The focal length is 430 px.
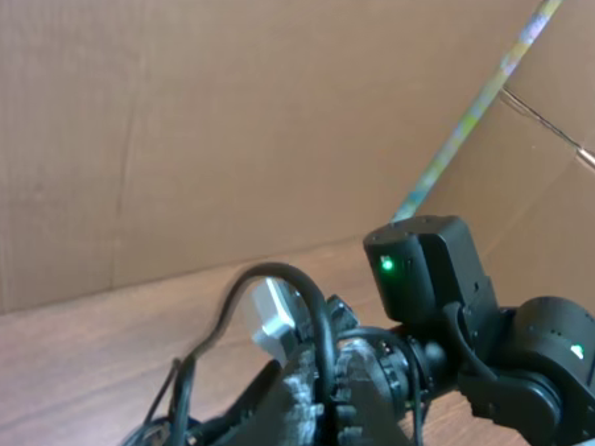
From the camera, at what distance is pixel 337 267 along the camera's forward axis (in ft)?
3.23

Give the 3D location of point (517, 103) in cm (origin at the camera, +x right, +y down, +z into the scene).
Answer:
(47.0, -25.5, 87.2)

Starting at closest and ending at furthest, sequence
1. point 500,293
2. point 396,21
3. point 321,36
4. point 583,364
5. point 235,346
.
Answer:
point 583,364 < point 321,36 < point 396,21 < point 235,346 < point 500,293

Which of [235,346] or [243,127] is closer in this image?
[243,127]

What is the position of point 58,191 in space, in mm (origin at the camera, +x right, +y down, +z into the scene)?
(-306, -40, 574)

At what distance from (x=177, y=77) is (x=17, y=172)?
21.7 cm

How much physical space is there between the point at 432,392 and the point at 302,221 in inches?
25.25

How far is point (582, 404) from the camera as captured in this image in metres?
0.22

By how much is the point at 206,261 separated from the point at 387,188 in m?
0.44

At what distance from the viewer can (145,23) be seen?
476mm

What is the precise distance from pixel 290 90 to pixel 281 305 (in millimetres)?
466

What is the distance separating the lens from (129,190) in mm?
628

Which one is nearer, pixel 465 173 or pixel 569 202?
pixel 569 202

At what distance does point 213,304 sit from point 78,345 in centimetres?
22.1

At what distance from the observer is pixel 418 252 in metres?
0.28

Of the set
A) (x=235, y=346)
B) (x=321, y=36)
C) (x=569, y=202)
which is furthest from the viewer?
(x=569, y=202)

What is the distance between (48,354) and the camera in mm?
649

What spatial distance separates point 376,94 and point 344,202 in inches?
10.88

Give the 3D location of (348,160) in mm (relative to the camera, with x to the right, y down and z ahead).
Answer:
(103, -124, 840)

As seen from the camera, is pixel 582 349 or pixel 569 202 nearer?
pixel 582 349

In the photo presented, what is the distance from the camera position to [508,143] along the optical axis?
0.90 meters

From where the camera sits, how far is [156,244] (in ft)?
2.42

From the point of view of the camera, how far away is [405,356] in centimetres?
28.5
